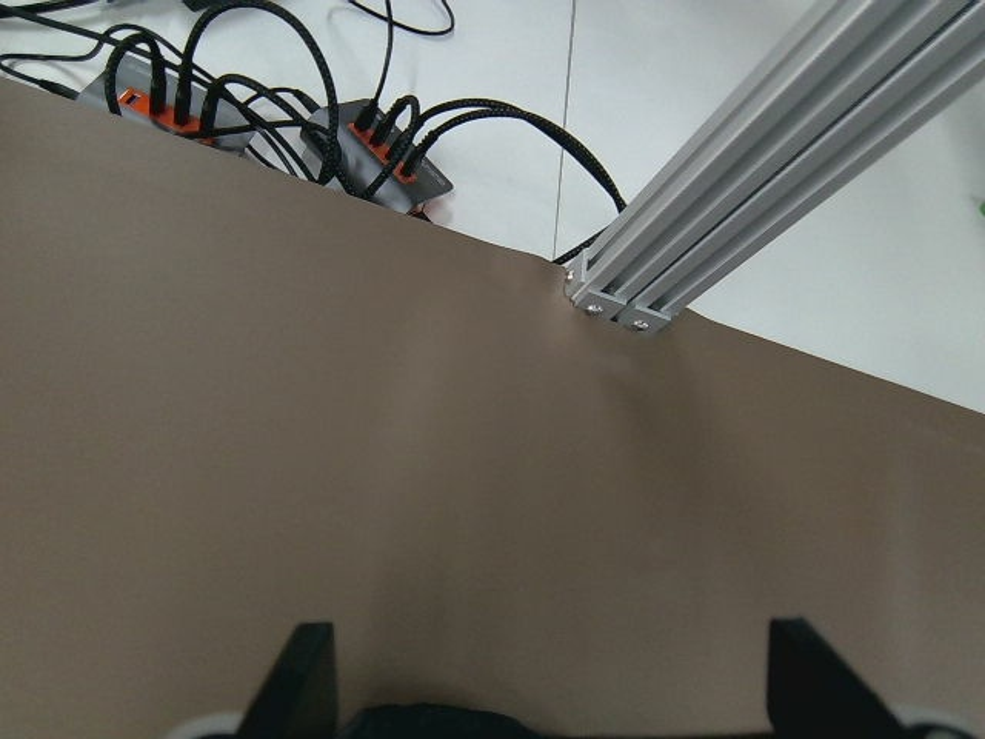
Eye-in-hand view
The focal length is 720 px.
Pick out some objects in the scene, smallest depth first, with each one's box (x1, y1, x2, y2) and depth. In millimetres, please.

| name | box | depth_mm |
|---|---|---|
| black power cable | [200, 74, 331, 185] | 424 |
| black power cable | [103, 31, 166, 115] | 427 |
| black power cable | [174, 0, 342, 182] | 434 |
| gray power strip | [77, 57, 255, 155] | 446 |
| black power cable | [400, 108, 626, 211] | 468 |
| gray power strip | [302, 100, 452, 214] | 486 |
| black power cable | [369, 95, 420, 146] | 494 |
| black power cable | [354, 0, 394, 131] | 499 |

